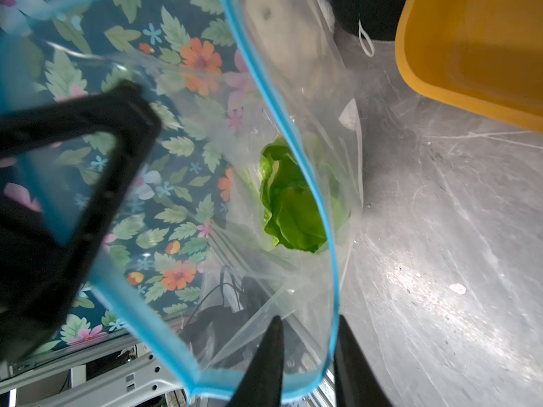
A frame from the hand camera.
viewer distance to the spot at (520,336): 163 mm
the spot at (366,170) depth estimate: 271 mm
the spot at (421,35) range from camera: 166 mm
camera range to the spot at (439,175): 205 mm
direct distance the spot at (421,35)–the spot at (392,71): 76 mm
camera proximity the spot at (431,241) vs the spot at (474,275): the spot at (474,275)
